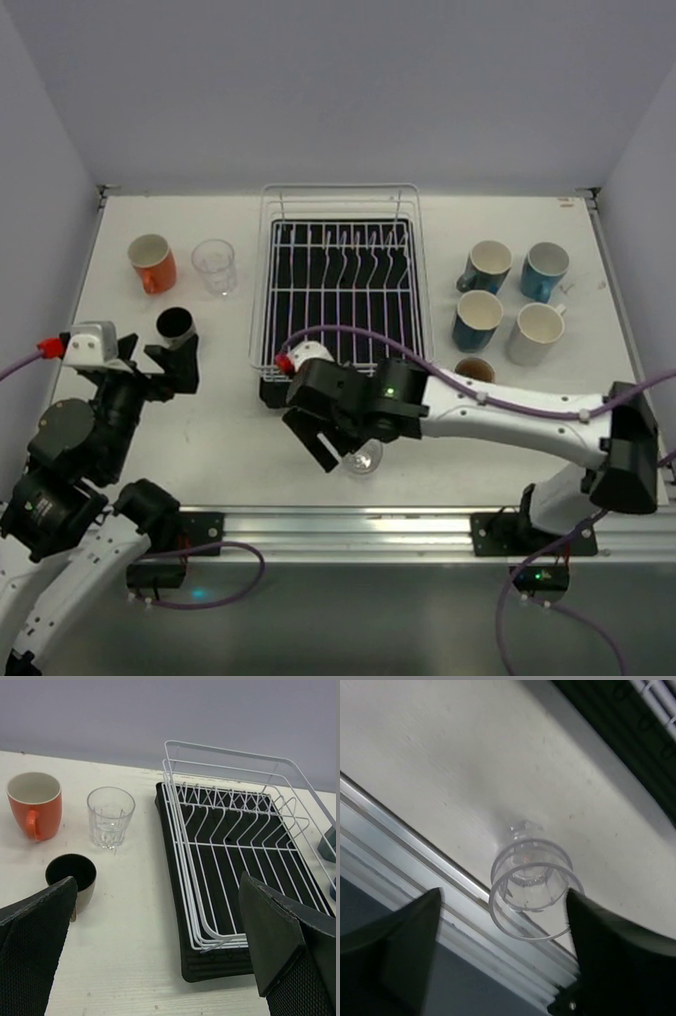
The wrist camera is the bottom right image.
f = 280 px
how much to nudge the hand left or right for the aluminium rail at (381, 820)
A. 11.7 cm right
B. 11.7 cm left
B. 11.7 cm left

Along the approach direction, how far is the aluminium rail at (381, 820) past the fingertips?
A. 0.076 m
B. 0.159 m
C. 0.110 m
C. 0.110 m

